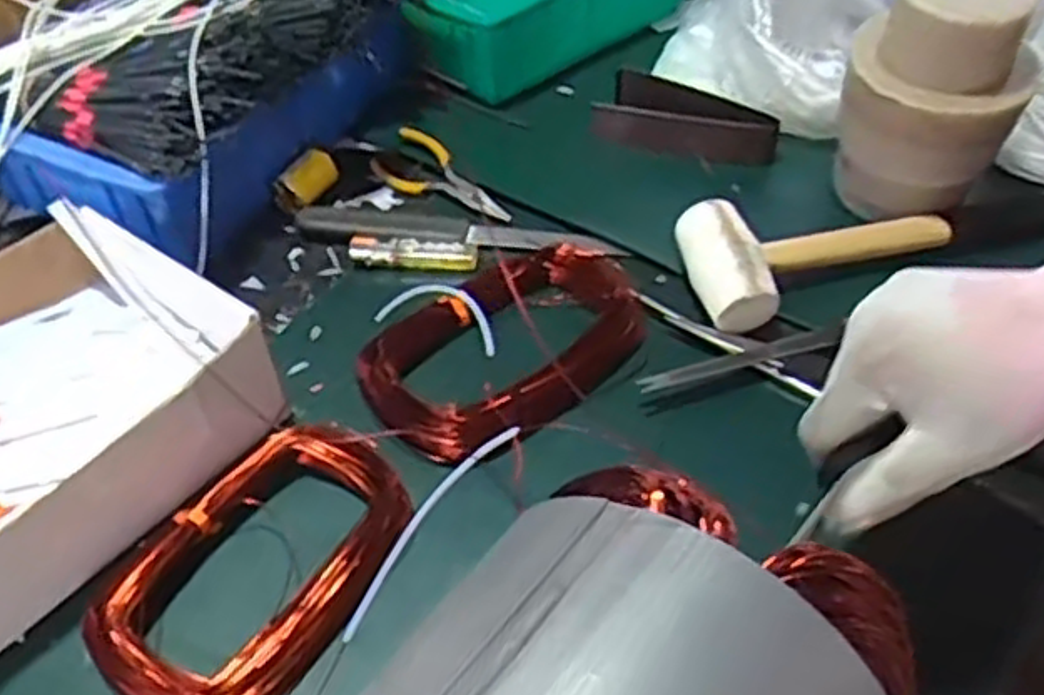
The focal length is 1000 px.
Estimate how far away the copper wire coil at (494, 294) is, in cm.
61.4
